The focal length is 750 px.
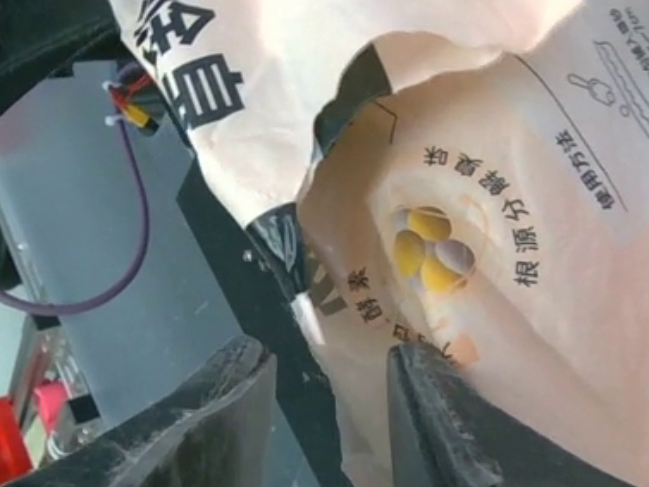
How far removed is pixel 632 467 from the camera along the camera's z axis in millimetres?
142

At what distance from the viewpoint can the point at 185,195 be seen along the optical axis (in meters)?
0.550

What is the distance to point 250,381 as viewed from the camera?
12.1 centimetres

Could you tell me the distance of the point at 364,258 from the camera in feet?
0.477

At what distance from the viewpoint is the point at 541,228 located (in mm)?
140

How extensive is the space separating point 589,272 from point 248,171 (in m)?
0.068

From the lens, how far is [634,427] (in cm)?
14.3

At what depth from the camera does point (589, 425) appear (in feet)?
0.459

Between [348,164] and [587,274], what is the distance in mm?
51

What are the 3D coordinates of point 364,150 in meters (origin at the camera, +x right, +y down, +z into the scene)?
(0.008, -0.018, 0.148)

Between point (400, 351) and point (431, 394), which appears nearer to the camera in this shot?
point (431, 394)

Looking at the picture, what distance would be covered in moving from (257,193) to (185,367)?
50.4 centimetres

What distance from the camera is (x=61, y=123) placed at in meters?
0.739

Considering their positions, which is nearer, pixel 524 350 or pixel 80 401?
pixel 524 350

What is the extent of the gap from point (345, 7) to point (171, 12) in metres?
0.041

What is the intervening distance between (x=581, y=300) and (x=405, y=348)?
0.036 meters

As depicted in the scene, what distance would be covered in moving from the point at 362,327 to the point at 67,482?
7.7 cm

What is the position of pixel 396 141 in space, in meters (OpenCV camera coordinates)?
(0.014, -0.020, 0.146)

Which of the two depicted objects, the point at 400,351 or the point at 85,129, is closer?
the point at 400,351

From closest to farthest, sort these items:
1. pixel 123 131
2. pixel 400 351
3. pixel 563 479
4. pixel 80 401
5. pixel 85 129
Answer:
1. pixel 563 479
2. pixel 400 351
3. pixel 123 131
4. pixel 85 129
5. pixel 80 401

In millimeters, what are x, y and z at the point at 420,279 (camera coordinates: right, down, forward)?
(18, 7, 142)

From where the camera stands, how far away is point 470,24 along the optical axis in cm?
13.4

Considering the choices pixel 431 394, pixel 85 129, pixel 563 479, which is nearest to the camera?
pixel 563 479
